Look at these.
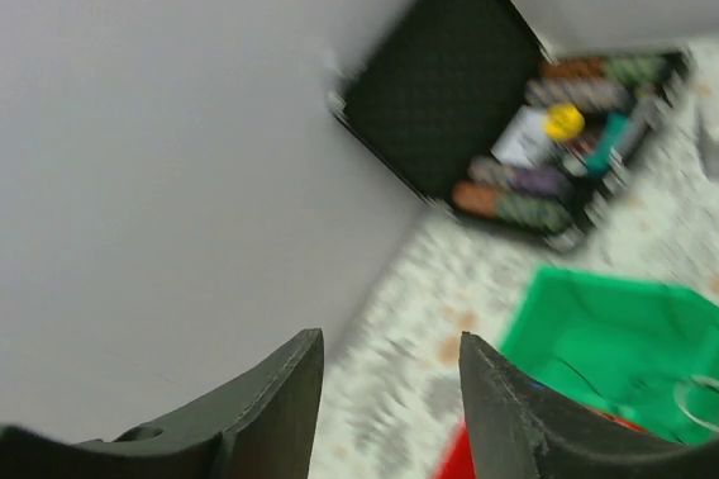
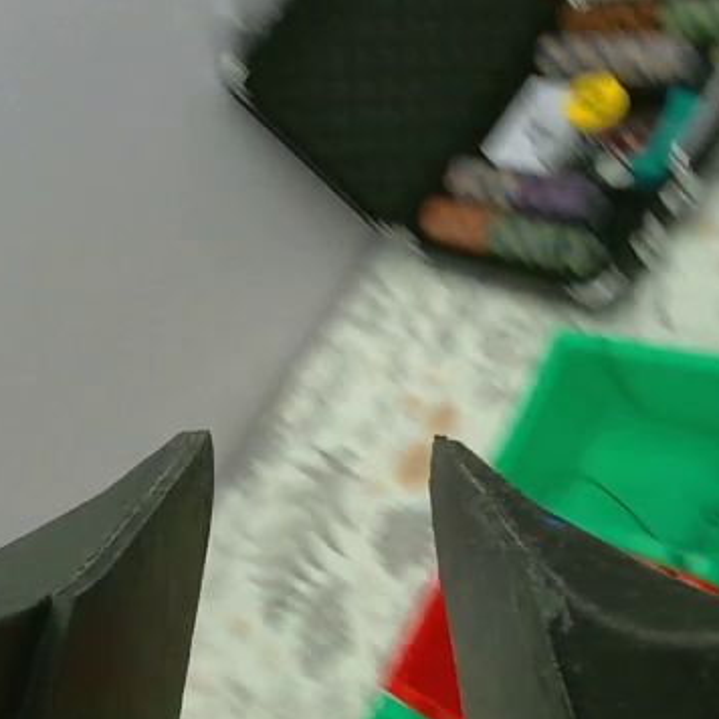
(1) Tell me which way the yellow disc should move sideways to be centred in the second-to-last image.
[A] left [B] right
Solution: [A] left
